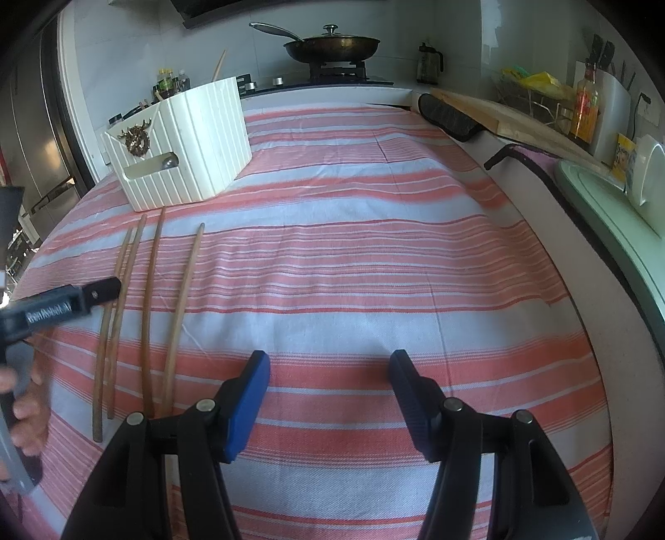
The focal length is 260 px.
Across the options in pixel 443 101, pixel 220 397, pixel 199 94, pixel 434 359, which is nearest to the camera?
pixel 220 397

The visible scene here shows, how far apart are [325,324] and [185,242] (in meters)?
0.152

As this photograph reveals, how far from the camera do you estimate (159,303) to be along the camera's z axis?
0.157 metres

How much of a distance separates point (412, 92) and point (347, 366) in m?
0.639

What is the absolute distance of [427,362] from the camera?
119 millimetres

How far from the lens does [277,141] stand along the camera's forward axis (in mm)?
342

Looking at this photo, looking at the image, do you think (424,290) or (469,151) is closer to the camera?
(424,290)

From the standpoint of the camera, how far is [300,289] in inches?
6.15

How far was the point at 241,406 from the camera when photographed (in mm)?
77

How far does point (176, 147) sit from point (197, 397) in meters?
0.228

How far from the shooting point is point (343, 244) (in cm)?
17.9

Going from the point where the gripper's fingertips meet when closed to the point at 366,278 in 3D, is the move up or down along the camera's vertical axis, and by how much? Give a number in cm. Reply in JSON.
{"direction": "up", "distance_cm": 4.2}

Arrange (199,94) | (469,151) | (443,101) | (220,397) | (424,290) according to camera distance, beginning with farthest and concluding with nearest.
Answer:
(443,101) → (469,151) → (199,94) → (424,290) → (220,397)

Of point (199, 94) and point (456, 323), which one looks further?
point (199, 94)

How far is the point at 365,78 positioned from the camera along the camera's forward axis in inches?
24.15

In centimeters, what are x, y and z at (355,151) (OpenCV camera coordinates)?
(3.5, -17.1, 28.8)

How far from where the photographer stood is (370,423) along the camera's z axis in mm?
104

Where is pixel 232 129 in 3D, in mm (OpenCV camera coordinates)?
(-113, -186, 245)

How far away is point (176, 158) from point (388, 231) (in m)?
0.222

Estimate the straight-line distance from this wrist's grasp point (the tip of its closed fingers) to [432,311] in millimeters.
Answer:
63

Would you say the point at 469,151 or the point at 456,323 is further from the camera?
the point at 469,151

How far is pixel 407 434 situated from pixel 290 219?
0.576 ft

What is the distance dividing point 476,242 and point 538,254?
5.7cm

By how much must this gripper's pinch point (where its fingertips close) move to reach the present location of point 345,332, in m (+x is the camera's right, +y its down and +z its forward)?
(0.008, -0.012, 0.006)

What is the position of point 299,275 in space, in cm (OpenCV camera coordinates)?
(-1.9, -0.8, 16.4)

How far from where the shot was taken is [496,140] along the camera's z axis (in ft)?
0.630

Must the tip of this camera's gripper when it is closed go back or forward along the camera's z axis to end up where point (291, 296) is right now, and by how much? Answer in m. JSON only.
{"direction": "forward", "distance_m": 0.024}
